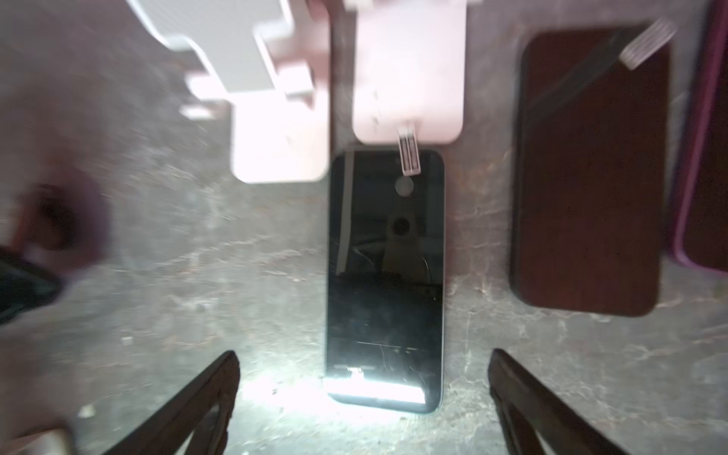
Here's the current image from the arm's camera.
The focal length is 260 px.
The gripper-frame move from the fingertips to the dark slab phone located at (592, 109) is 13.1 cm right, 7.5 cm up and 8.9 cm forward.
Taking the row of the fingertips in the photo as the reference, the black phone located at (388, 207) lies above it.
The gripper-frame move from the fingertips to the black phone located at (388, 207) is 1.9 cm right, 2.4 cm up and 8.0 cm forward.
